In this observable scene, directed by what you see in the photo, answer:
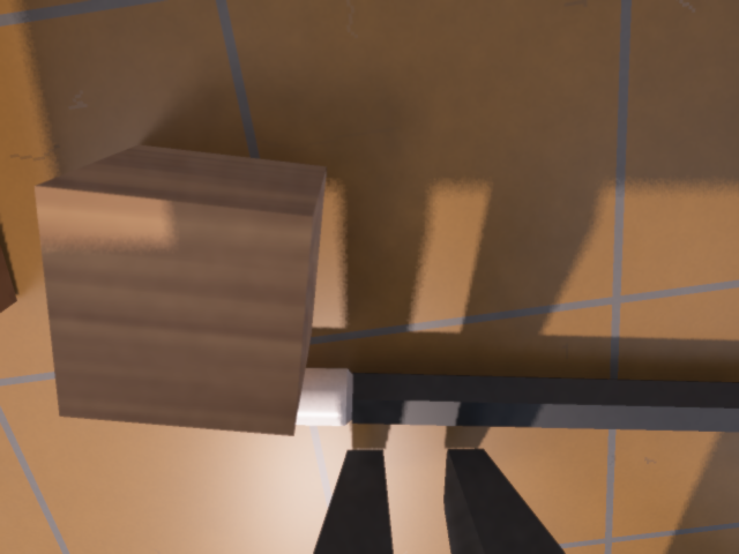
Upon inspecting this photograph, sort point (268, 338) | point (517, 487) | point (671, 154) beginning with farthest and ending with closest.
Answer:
1. point (517, 487)
2. point (671, 154)
3. point (268, 338)

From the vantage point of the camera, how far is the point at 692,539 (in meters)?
0.12

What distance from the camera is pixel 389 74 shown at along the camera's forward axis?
3.16 inches

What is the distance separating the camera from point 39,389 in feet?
0.33

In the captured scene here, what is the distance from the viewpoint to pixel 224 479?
0.11 metres

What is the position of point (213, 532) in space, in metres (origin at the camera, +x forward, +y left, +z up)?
(0.113, 0.032, -0.053)

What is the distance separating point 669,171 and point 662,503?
7.0 cm

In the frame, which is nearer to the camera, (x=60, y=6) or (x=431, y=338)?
(x=60, y=6)

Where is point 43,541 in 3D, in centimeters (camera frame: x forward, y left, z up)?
(11.3, 6.7, -5.5)

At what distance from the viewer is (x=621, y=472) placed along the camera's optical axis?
0.11m

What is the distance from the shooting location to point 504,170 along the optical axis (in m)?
0.09

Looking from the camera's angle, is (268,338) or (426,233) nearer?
(268,338)

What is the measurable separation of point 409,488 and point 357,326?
38 millimetres

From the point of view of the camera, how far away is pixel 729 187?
8.8 centimetres

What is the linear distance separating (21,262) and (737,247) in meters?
0.12

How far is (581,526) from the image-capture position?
4.50 inches

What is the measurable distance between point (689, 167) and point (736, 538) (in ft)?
0.27
